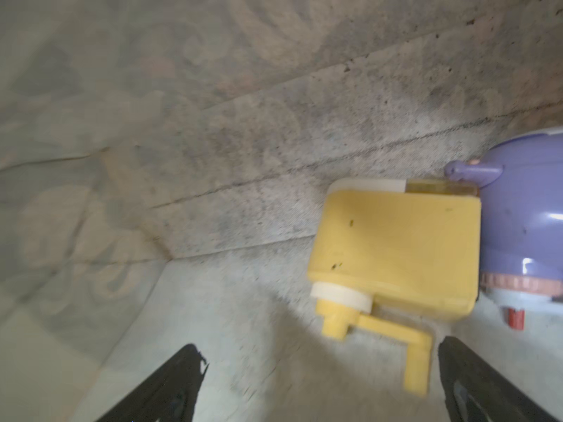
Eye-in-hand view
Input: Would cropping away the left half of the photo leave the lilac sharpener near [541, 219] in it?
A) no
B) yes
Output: B)
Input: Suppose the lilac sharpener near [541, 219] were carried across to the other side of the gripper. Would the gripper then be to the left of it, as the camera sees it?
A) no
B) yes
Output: A)
